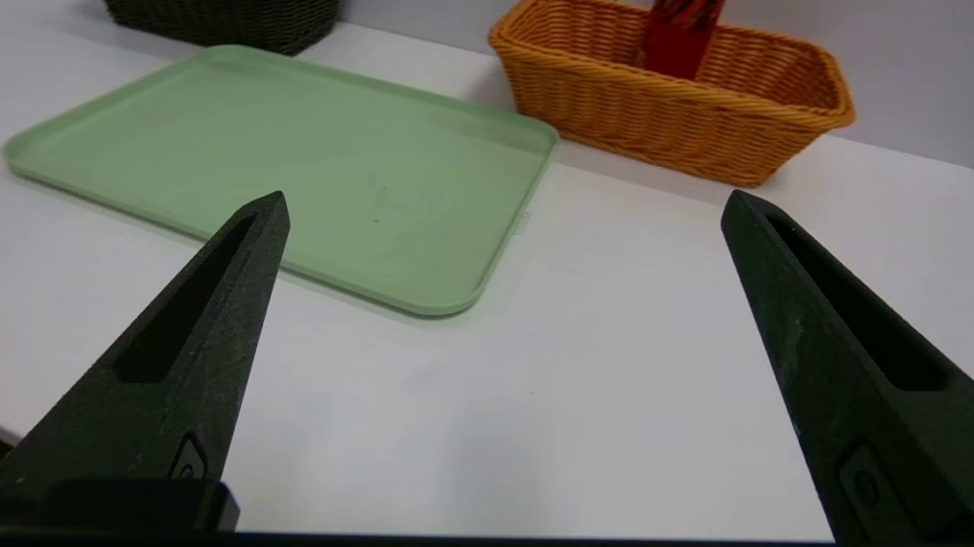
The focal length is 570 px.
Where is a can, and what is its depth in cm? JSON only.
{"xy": [684, 12], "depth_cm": 47.0}
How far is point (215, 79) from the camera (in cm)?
56.4
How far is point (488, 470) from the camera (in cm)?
26.8
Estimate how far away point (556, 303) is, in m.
0.359
